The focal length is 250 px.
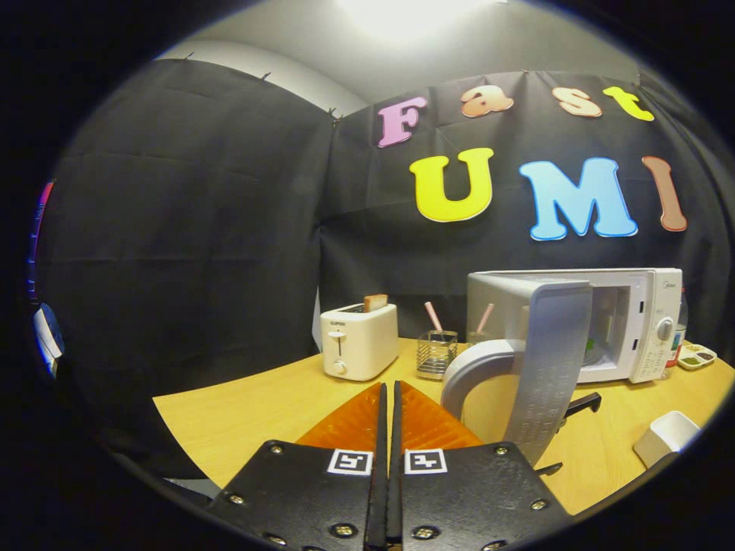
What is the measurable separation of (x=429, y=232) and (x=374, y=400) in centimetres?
75.8

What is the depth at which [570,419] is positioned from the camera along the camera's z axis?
0.209 metres

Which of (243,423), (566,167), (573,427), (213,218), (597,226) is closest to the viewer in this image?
(573,427)

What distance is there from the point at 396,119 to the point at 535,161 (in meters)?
0.670

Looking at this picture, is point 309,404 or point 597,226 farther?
point 597,226

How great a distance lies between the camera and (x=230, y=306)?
0.761m

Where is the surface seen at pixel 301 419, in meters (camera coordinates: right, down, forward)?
(-0.116, 0.264, 0.334)

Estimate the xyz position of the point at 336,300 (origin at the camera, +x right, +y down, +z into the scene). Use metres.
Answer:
(-0.131, 0.118, 1.037)

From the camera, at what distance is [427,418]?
0.093m

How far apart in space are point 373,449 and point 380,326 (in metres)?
0.496

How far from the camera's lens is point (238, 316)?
783 millimetres

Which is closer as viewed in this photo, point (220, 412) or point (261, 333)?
point (220, 412)

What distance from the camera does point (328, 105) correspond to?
1.616m

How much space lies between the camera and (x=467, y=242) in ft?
2.382

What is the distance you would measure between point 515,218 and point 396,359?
579mm

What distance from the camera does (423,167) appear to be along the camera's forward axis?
0.830 m

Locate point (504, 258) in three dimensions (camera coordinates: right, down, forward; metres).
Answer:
(0.396, -0.062, 0.654)

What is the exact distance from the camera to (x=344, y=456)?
0.060 m

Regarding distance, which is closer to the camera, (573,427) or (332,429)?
(332,429)

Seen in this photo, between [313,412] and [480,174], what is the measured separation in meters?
0.861

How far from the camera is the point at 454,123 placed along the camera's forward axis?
770 millimetres

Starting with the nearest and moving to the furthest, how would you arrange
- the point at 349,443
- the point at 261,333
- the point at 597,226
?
the point at 349,443 < the point at 597,226 < the point at 261,333

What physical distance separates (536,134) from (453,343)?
827mm
